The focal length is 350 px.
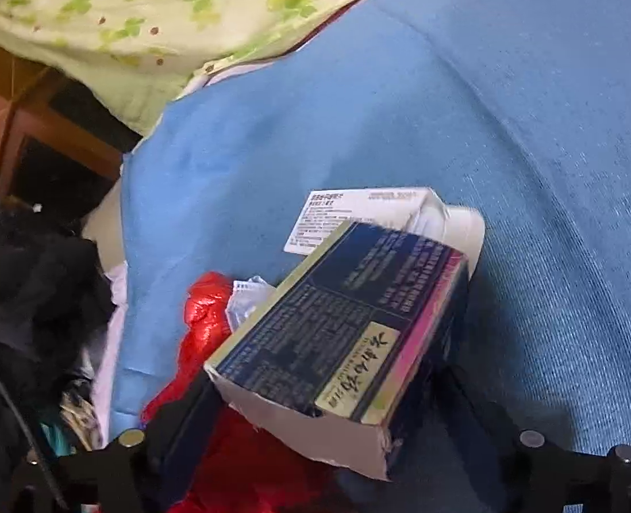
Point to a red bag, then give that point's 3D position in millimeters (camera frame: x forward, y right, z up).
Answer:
(207, 316), at (233, -75, -40)

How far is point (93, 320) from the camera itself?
22.10 inches

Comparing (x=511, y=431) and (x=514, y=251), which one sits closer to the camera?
(x=511, y=431)

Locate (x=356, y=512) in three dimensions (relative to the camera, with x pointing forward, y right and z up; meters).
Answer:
(0.134, 0.019, -0.120)

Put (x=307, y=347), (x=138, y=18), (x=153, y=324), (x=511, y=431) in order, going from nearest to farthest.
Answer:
(x=511, y=431)
(x=307, y=347)
(x=153, y=324)
(x=138, y=18)

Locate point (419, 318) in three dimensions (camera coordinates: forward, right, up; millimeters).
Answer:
(102, 31, -19)

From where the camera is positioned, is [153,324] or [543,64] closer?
[543,64]

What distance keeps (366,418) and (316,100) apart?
1.078ft

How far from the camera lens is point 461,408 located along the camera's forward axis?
89mm

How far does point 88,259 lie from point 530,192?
733 millimetres

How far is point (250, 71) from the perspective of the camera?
1.648 feet

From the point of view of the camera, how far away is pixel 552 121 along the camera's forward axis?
14.7 centimetres

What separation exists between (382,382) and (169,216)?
47.3cm

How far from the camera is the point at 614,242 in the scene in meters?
0.108

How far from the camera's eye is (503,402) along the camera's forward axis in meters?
0.119

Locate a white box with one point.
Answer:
(379, 211)

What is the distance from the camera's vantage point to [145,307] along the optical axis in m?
0.432

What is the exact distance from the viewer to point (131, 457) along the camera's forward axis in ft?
0.220

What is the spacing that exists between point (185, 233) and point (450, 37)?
372 mm

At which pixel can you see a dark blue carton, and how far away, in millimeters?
(345, 331), 102 millimeters
